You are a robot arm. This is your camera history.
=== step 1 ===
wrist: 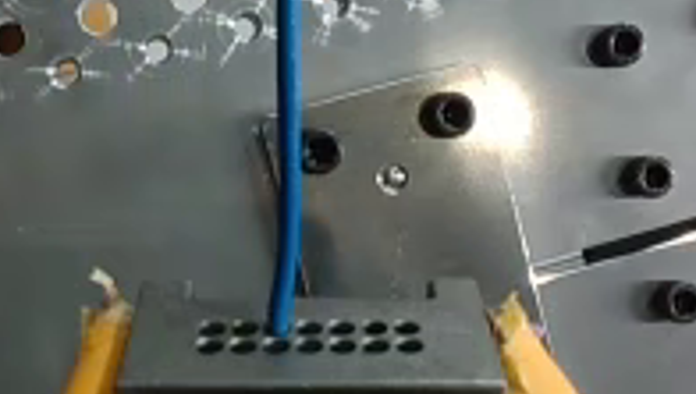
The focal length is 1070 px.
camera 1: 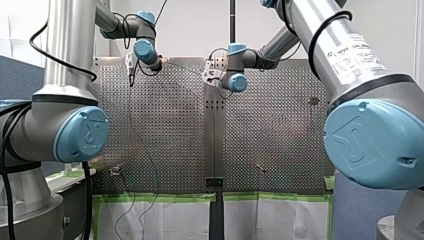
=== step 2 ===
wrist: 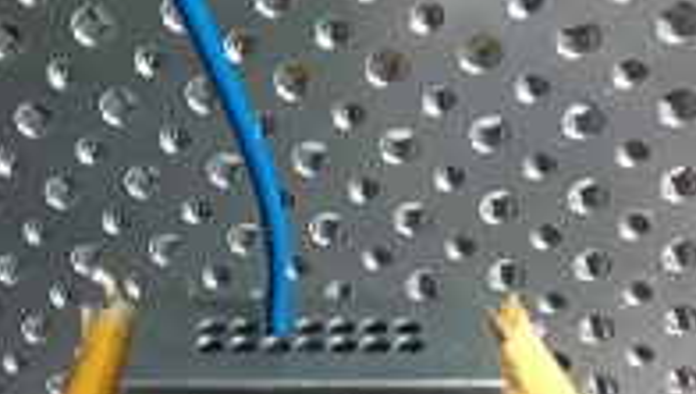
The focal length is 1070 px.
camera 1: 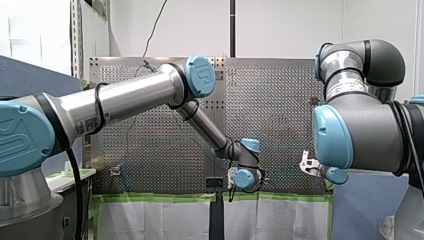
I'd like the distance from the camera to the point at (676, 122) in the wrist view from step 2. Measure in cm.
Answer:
roughly 23.8cm
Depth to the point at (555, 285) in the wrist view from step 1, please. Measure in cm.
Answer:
roughly 24.6cm
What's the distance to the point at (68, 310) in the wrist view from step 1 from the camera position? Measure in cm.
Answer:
roughly 22.7cm
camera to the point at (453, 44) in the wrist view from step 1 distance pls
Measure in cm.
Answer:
roughly 23.9cm
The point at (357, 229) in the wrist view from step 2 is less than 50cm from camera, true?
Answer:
yes
